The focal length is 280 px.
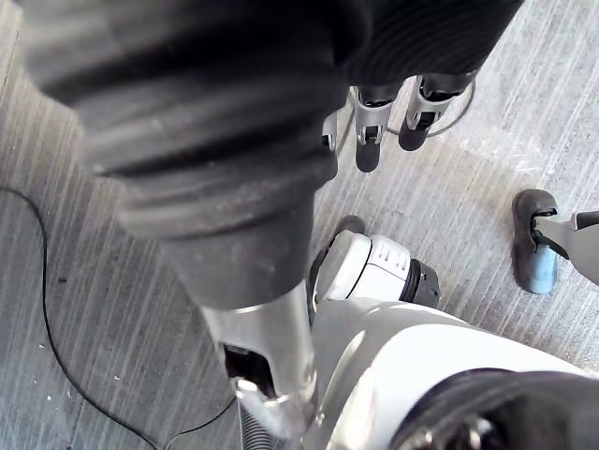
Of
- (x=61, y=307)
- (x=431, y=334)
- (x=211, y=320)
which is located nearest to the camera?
(x=211, y=320)

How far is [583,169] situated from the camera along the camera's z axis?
0.55 metres

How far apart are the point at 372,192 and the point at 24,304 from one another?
0.92 m

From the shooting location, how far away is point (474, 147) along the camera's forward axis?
565 mm

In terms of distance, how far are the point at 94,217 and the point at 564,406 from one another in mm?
828

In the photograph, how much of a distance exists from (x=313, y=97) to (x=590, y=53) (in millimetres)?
813

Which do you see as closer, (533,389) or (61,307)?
(533,389)

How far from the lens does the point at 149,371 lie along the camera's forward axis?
70.9 cm

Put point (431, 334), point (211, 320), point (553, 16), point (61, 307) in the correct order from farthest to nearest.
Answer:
point (61, 307) → point (553, 16) → point (431, 334) → point (211, 320)

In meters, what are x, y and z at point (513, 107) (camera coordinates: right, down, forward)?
(0.433, -0.253, 0.551)

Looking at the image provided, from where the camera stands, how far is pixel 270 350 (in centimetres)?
7.2

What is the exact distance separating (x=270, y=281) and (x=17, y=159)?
37.23 inches

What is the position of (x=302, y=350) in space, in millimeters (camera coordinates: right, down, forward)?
(3, 31, 77)

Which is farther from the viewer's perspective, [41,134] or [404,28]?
[41,134]

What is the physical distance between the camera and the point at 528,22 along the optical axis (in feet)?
1.74

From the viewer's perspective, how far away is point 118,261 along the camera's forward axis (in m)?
0.69

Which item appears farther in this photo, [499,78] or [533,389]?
[499,78]

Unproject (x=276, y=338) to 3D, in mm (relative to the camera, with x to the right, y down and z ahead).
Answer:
(-4, 26, 71)

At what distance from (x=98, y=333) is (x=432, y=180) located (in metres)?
0.86

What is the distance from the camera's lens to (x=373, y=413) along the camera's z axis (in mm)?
99

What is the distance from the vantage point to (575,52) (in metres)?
0.53

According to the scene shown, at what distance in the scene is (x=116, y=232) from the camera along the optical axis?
680mm

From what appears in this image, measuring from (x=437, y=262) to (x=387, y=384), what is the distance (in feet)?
1.83
